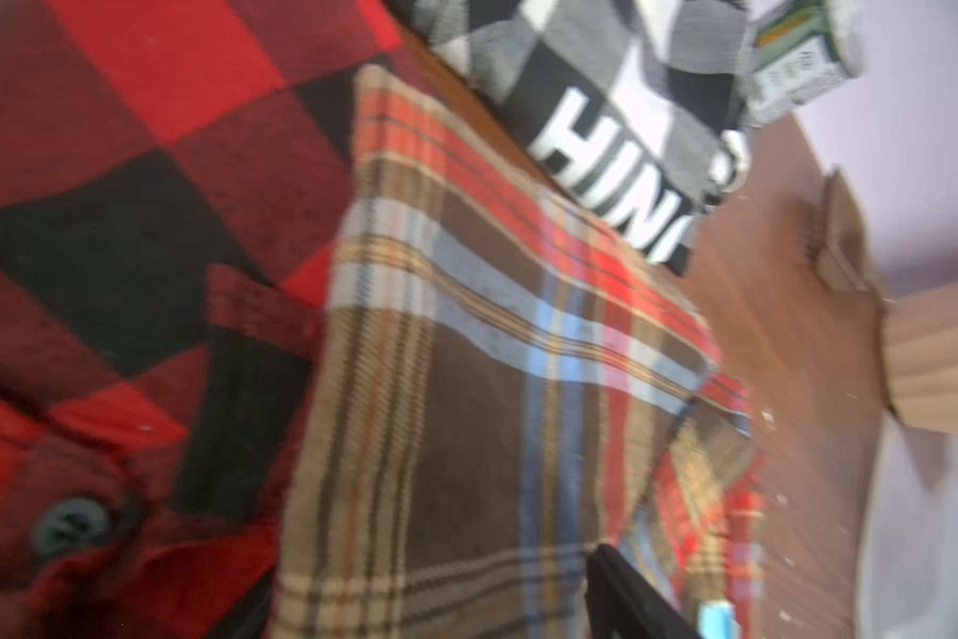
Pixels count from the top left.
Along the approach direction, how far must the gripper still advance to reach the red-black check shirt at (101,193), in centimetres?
About 1.6 cm along the axis.
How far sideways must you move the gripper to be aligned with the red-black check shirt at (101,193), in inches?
About 2.8 in to the left, I think.
